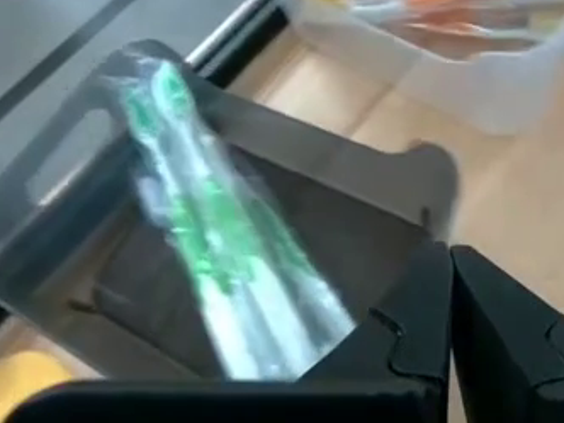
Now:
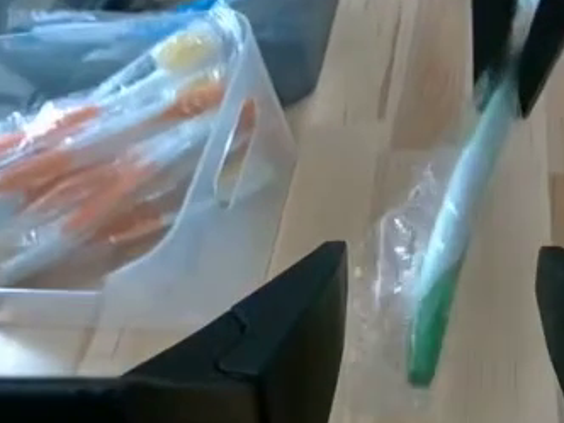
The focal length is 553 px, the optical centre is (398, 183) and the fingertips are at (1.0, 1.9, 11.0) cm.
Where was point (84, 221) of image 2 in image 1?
[425, 2]
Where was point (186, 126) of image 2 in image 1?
out of view
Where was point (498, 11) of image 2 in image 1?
out of view
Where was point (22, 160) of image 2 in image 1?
out of view
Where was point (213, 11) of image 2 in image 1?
out of view
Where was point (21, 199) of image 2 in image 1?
out of view
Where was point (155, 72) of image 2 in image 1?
out of view
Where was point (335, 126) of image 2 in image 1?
out of view
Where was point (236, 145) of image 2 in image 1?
out of view
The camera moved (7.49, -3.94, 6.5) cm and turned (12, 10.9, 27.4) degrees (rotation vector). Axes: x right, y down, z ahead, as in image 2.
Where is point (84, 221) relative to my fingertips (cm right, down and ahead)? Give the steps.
Same point in image 1: (425, 2)
Lens distortion: small
With the camera's turn undone = (425, 2) rotated by (-12, -10.9, -27.4) degrees = (266, 150)
Shift in x = 266 - 84 = 182 px
Pixels from centre = 266 - 398 = -132 px
Depth = (focal length * move right - pixels from centre * move ahead) / shift = (553 * 7.49 - (-132) * 6.5) / 182 = (4141.97 - (-858)) / 182 = 4999.97 / 182 = 27.5 cm
Right of the camera: about -15.8 cm
Down from the camera: about 1.9 cm
Offset = (right, down, depth) - fingertips = (-15.8, 1.9, 27.5) - (1.0, 1.9, 11.0) = (-16.8, 0.0, 16.5) cm
Would the fingertips close on that exact spot? no
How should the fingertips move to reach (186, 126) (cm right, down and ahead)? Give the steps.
Same point in image 1: out of view, so can't triangulate
Estimated depth: about 25.4 cm
Right of the camera = (x - centre x) * depth / focal length = (186 - 398) * 25.4 / 553 = -9.7 cm
Down from the camera = (y - centre y) * depth / focal length = (126 - 183) * 25.4 / 553 = -2.6 cm
Offset = (right, down, depth) - fingertips = (-9.7, -2.6, 25.4) - (1.0, 1.9, 11.0) = (-10.7, -4.5, 14.4) cm
Would the fingertips close on that exact spot? no
